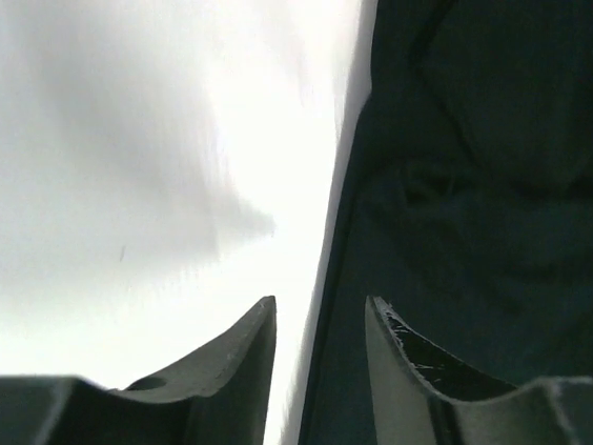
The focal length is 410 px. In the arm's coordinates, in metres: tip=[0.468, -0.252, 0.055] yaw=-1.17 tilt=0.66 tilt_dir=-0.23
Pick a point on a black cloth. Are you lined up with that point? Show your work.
Black cloth: pixel (497, 215)
Where the gripper would land if it went straight down: (281, 266)
Offset right in the image ≈ 0.118 m
Offset up in the image ≈ 0.012 m
Image right, in the arm's axes = (cos(yaw), sin(yaw)) = (cos(-1.17), sin(-1.17)) = (0.390, -0.921)
Image up, in the arm's axes = (-sin(yaw), cos(yaw)) = (0.921, 0.390)
Move = offset right × image right + offset up × image up = 0.118 × (0.390, -0.921) + 0.012 × (0.921, 0.390) = (0.057, -0.104) m
Goal = tip + move = (0.468, -0.252) + (0.057, -0.104) = (0.525, -0.356) m
Length of the move = √(0.057² + (-0.104)²) = 0.119 m
Lined up (within 0.02 m)? 0.119 ≥ 0.02, so no
